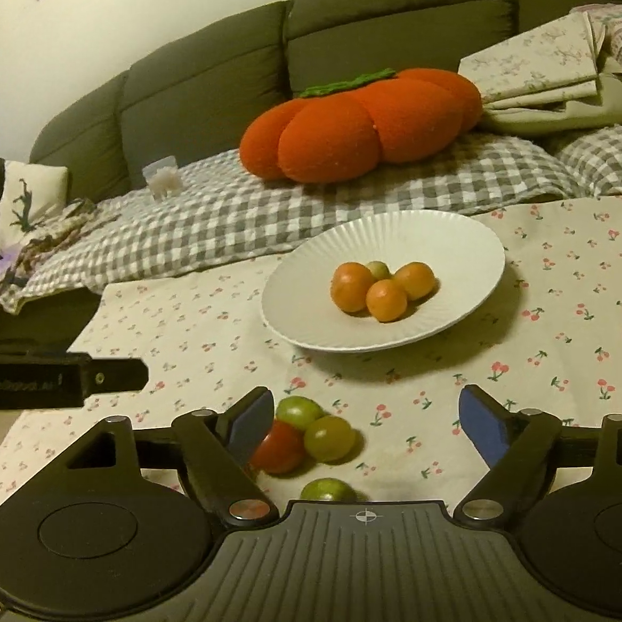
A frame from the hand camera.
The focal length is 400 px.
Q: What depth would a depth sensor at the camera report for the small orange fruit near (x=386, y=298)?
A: 0.314 m
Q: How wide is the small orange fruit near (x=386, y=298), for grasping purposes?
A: 0.033 m
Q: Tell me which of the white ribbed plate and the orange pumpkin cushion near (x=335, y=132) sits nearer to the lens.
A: the white ribbed plate
